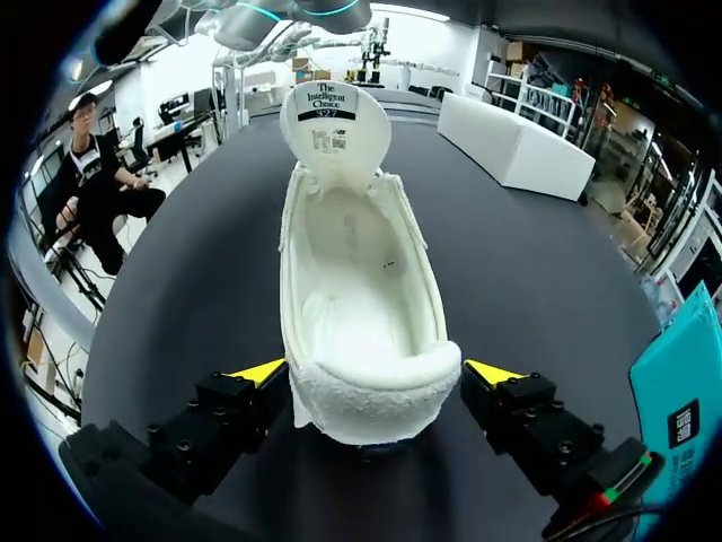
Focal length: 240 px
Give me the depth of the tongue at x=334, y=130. The tongue at x=334, y=130 sits about 132mm away.
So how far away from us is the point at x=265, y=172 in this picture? Maybe 367mm.
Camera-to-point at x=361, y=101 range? Roughly 120mm from the viewpoint.
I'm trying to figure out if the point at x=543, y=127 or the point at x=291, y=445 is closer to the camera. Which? The point at x=291, y=445, it seems.
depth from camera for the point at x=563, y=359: The point at x=563, y=359 sits about 176mm away.
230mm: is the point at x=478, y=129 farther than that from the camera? yes
